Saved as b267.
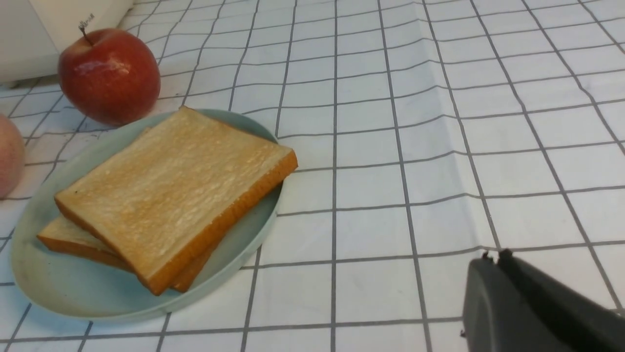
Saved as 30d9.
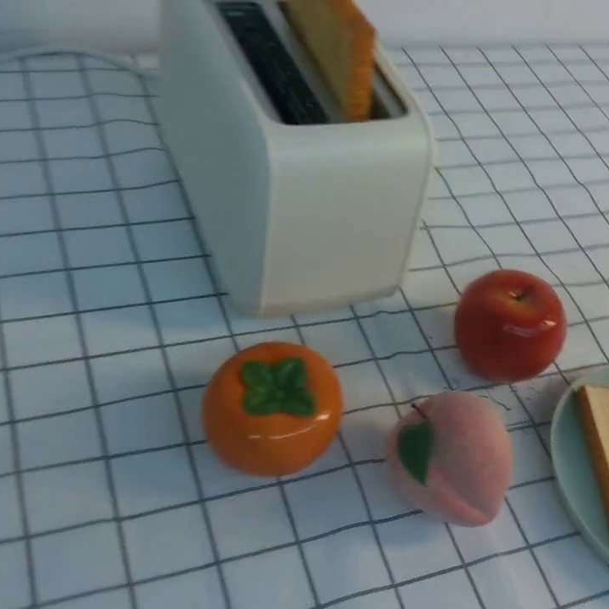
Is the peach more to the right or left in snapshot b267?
Left
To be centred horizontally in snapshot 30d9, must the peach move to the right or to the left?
Left
